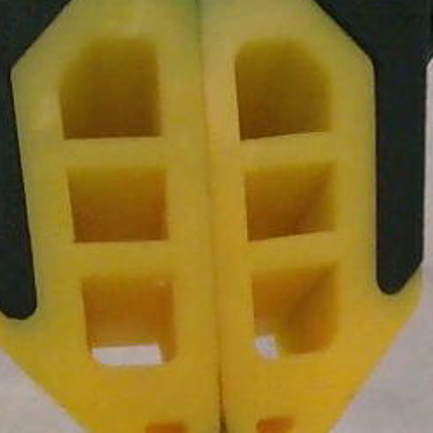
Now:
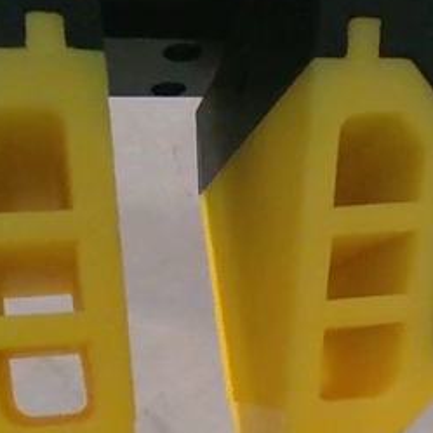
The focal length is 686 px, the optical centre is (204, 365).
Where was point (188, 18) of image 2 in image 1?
moved
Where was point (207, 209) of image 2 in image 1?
moved
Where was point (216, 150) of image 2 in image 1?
moved
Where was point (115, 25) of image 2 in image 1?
moved
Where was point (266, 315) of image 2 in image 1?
moved
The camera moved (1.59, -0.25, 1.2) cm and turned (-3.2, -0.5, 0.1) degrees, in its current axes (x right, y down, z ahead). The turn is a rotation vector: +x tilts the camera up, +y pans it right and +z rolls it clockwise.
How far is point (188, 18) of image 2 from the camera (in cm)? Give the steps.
In image 1: it moved, so can't triangulate
Depth by eye ≈ 10.0 cm
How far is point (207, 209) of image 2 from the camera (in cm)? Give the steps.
In image 1: it moved, so can't triangulate
Depth by eye ≈ 12.4 cm
